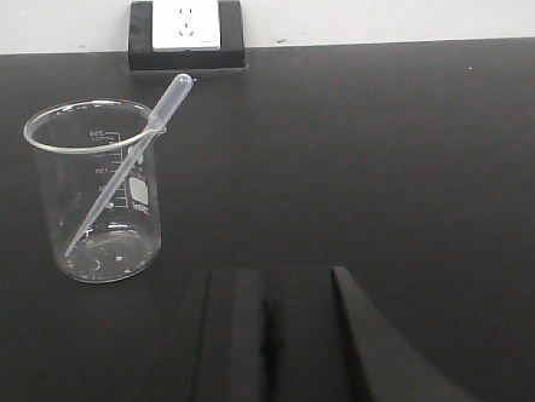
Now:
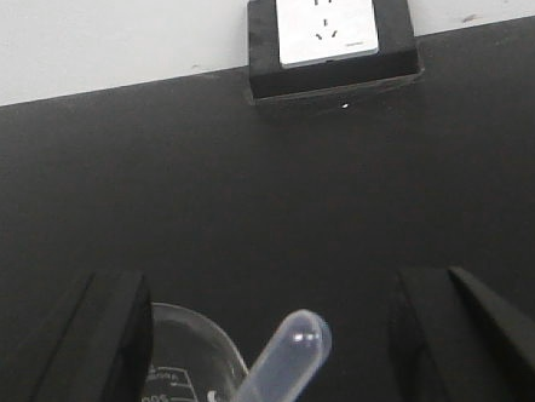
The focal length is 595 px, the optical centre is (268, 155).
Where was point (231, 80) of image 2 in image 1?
[111, 58]
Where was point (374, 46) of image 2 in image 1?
[218, 45]
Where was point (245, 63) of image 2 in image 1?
[125, 45]
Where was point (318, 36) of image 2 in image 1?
[180, 33]
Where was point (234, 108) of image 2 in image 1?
[114, 74]
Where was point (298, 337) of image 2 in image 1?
[181, 80]
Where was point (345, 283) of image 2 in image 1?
[189, 156]
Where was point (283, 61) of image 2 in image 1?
[154, 46]
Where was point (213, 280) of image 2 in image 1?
hidden
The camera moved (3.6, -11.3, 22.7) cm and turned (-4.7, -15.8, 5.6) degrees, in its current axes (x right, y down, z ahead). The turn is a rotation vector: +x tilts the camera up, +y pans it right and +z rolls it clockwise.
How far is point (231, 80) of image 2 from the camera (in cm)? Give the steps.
In image 1: (111, 58)
Lens distortion: small
Corrected for the turn = (111, 58) rotated by (4.7, 15.8, -5.6) degrees = (266, 19)
Disparity in y = 19 - 80 = -61 px
Pixels from centre = 19 - 155 = -136 px
Depth = (focal length * move down - pixels from centre * move ahead) / disparity = (595 * (-11.3) - (-136) * 22.7) / (-61) = (-6723.5 - (-3087.2)) / (-61) = -3636.3 / (-61) = 59.6 cm
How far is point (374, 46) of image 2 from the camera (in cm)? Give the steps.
In image 1: (218, 45)
Lens distortion: small
Corrected for the turn = (218, 45) rotated by (4.7, 15.8, -5.6) degrees = (371, -11)
Disparity in y = -11 - 46 = -57 px
Pixels from centre = -11 - 155 = -166 px
Depth = (focal length * move down - pixels from centre * move ahead) / disparity = (595 * (-11.3) - (-166) * 22.7) / (-57) = (-6723.5 - (-3768.2)) / (-57) = -2955.3 / (-57) = 51.8 cm
